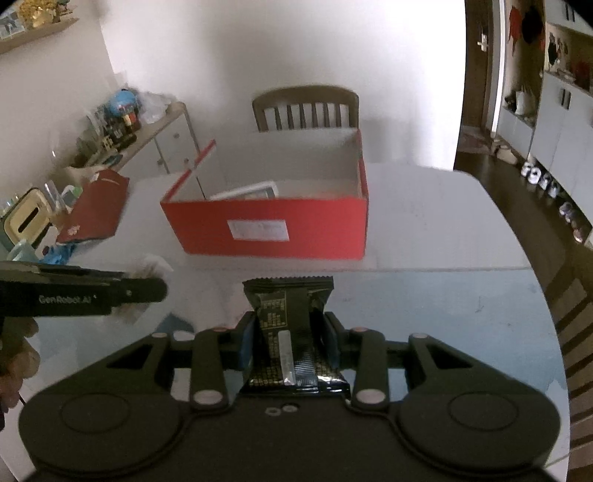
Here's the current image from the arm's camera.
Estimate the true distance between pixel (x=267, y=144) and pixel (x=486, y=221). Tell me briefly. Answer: Roughly 418 mm in a straight line.
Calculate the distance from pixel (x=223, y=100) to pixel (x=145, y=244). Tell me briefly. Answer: I get 926 mm.
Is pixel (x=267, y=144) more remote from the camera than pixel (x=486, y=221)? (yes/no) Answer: yes
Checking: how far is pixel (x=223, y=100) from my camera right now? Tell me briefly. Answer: I'd estimate 1098 mm.
